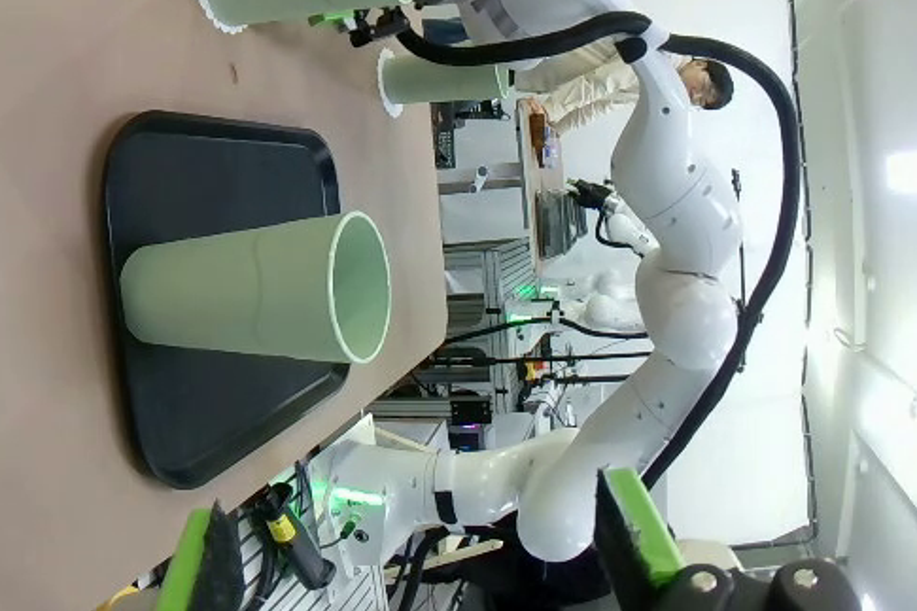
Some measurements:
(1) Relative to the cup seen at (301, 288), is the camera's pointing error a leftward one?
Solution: no
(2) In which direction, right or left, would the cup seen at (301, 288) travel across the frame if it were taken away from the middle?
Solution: left
